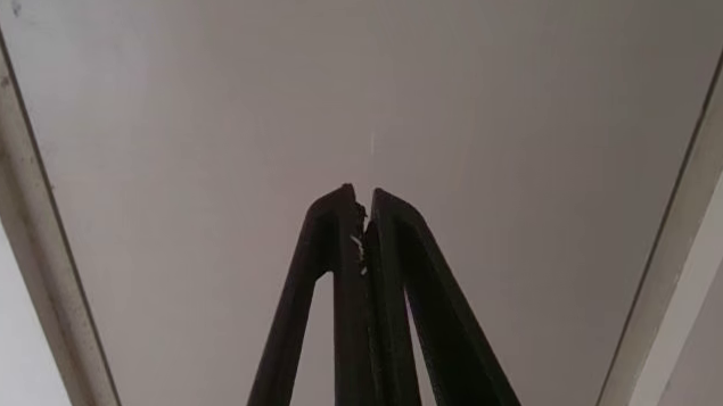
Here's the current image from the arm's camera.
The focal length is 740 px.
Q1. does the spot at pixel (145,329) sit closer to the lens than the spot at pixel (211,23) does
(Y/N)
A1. N

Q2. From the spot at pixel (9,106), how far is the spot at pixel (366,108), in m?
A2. 0.264 m

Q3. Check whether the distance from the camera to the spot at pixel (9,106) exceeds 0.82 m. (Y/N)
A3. N

